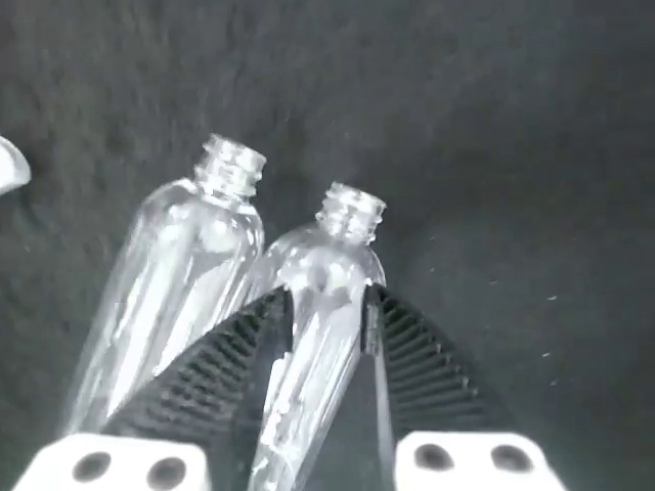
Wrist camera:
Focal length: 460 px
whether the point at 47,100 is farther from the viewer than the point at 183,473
Yes.
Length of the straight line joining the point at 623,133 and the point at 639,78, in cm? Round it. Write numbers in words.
Two centimetres.
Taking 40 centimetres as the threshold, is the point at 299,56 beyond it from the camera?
No.
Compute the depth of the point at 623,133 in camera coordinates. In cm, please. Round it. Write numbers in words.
Fifteen centimetres.
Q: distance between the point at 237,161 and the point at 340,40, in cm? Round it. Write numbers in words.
Five centimetres.
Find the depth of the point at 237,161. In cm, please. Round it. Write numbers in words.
Fifteen centimetres.
